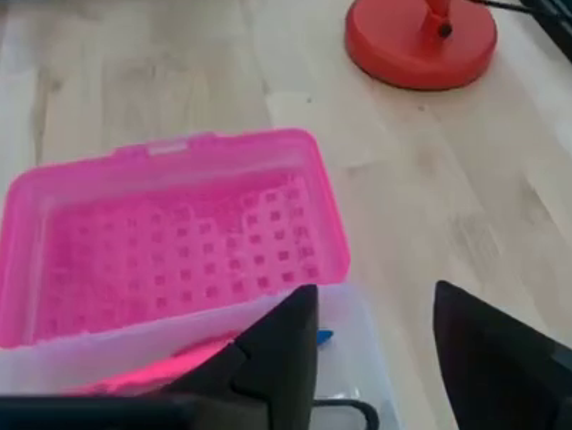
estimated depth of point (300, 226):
31.8 centimetres
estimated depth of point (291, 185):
33.4 centimetres
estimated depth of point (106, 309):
29.2 centimetres
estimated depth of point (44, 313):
29.2 centimetres
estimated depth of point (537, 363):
6.4 centimetres
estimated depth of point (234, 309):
26.3 centimetres
